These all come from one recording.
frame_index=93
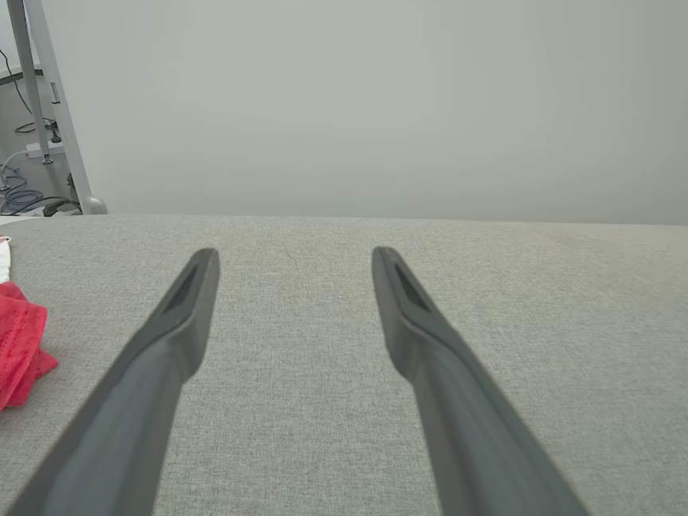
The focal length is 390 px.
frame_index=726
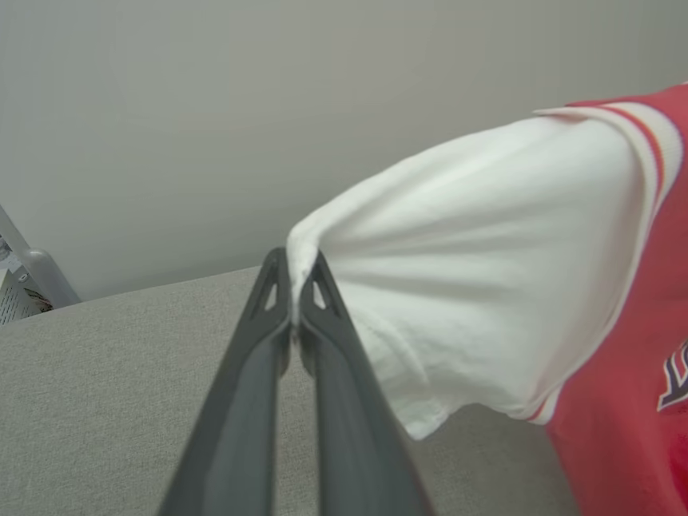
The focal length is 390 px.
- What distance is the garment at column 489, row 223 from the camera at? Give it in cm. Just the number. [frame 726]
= 12.7
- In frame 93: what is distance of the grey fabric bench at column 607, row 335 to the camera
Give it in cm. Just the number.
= 34.4
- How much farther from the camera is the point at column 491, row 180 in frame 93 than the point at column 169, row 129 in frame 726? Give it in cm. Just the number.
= 22.2
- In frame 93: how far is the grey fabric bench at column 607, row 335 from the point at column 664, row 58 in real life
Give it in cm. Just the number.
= 50.0
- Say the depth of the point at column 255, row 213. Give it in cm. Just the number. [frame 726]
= 62.9
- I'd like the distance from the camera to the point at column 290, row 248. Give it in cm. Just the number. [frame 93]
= 39.9
